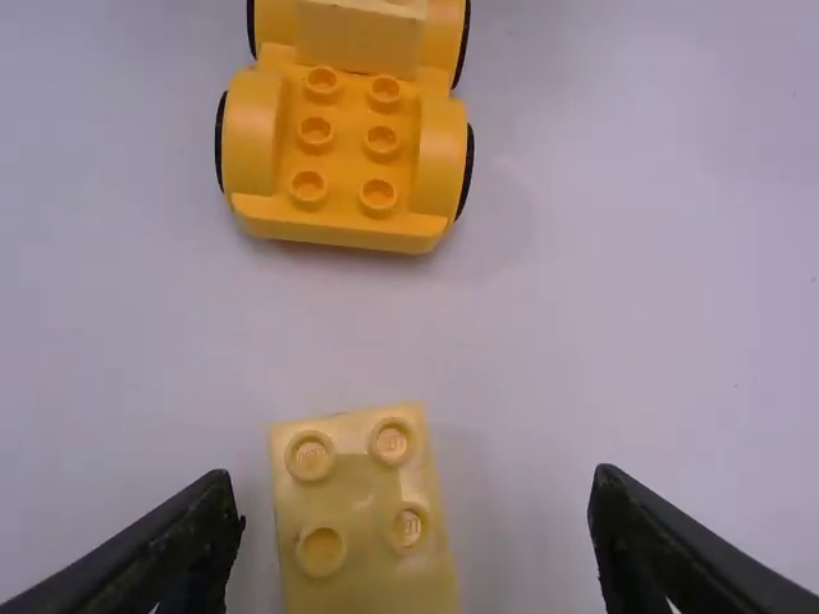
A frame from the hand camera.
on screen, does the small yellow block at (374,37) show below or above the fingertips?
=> Above
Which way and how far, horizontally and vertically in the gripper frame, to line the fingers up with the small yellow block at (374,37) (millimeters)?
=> Left by 10 mm and up by 80 mm
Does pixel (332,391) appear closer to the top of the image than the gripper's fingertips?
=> Yes
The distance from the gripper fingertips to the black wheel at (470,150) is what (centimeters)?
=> 8.2 cm
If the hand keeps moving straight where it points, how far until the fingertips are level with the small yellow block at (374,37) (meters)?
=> 0.070 m
